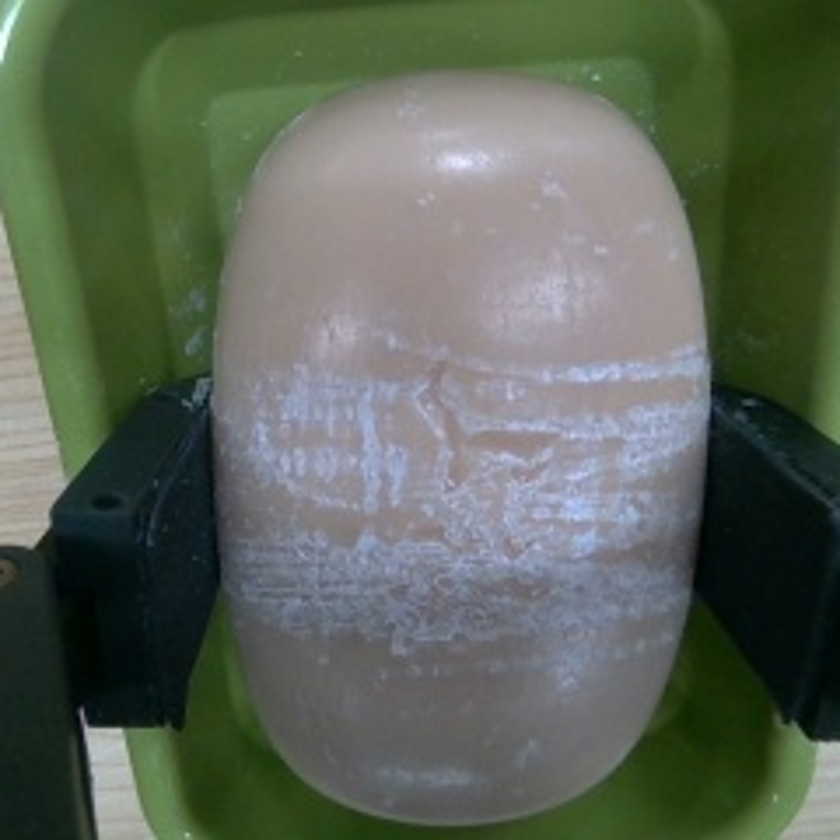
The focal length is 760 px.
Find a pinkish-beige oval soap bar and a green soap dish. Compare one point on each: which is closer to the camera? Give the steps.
Pinkish-beige oval soap bar: pixel (460, 407), depth ≈ 6.9 cm
Green soap dish: pixel (141, 92), depth ≈ 9.6 cm
Comparison: 6.9 < 9.6
Answer: pinkish-beige oval soap bar
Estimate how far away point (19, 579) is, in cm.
6.7
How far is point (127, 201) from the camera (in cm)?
9.4
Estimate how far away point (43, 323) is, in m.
0.080
